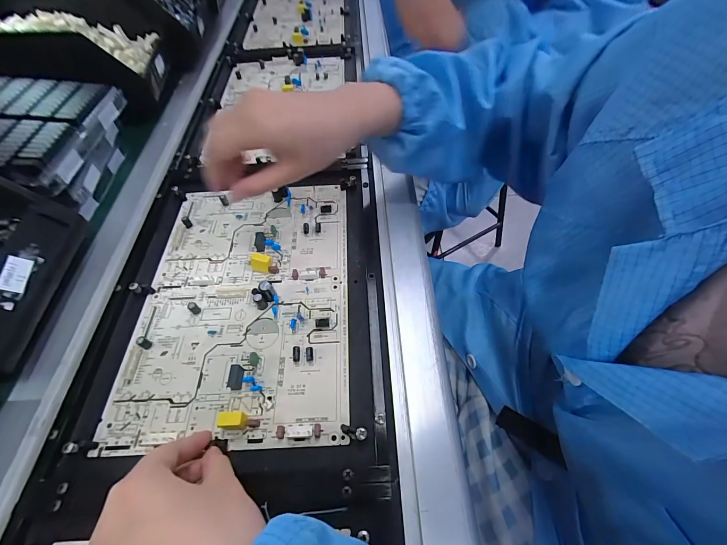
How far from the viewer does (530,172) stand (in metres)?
0.36

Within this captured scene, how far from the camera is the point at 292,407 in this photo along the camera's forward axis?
0.26 meters

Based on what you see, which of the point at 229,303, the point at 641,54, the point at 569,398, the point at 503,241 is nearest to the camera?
the point at 641,54

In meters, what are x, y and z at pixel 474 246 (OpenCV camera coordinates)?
(0.429, -0.101, 1.250)

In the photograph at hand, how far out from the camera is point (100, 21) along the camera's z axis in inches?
18.51

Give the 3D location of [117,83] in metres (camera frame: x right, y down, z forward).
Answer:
(-0.314, -0.242, 0.414)

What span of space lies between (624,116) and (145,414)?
0.42 metres

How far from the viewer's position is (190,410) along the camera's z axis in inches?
10.45

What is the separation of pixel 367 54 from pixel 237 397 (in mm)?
1121

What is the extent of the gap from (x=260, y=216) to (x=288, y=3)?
656 mm

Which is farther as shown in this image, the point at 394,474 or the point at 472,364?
the point at 472,364

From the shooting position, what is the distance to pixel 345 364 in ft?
0.92

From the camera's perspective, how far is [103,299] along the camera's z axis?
310 mm

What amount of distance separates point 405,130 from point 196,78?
440 millimetres

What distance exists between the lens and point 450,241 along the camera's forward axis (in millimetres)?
1217

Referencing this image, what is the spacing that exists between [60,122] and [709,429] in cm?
55.5

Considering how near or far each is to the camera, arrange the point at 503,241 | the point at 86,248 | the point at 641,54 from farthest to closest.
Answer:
1. the point at 503,241
2. the point at 86,248
3. the point at 641,54

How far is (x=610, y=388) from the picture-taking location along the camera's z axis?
209mm

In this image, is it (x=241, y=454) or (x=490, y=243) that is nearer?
(x=241, y=454)

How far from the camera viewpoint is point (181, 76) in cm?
52.1

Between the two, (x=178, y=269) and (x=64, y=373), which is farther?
(x=178, y=269)

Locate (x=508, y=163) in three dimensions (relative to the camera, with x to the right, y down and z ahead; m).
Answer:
(0.160, -0.121, 0.358)

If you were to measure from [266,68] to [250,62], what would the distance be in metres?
0.04
